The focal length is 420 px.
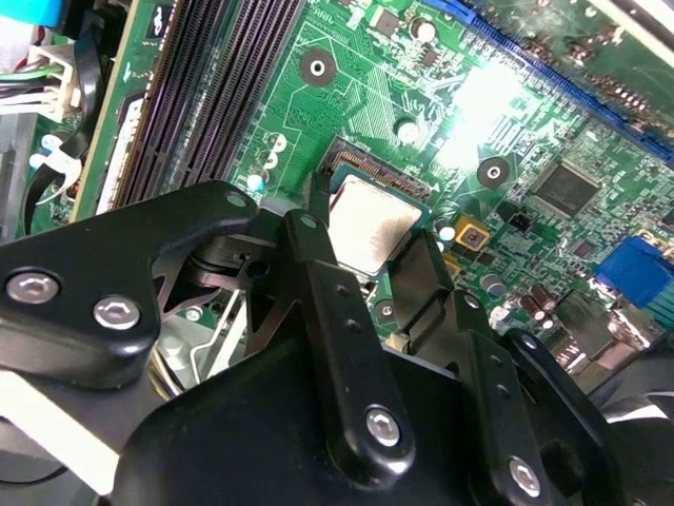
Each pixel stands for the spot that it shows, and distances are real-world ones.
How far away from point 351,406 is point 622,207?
6.10 inches

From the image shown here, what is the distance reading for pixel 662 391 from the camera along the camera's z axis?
130 millimetres

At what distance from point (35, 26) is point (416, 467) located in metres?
0.17

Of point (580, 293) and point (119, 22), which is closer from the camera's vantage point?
point (119, 22)

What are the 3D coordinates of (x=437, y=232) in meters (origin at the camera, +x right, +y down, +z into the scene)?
(0.040, -0.007, 0.164)

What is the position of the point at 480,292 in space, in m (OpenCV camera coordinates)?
(0.065, 0.019, 0.186)

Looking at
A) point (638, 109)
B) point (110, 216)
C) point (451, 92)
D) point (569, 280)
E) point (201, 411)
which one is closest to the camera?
point (201, 411)

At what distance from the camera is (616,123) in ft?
0.45

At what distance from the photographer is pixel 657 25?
70 millimetres

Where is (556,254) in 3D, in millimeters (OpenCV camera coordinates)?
(94, 2, 176)

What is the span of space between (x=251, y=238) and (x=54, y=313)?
0.171ft

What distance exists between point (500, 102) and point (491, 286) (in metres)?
0.07

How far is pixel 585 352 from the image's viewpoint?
164 mm

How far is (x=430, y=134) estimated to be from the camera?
0.494 ft

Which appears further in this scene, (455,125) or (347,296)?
(455,125)

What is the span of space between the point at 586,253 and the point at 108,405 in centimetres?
18.1

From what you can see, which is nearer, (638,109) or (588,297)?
(638,109)

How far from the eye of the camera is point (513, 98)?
144 millimetres

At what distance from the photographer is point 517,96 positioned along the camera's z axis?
0.471 feet

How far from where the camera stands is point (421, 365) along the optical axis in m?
0.09

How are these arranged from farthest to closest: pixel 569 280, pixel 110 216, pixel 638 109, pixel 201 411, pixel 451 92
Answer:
pixel 569 280 > pixel 451 92 > pixel 638 109 > pixel 110 216 > pixel 201 411

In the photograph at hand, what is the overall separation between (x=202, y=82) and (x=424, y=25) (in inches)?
2.91

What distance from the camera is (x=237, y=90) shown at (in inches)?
5.53
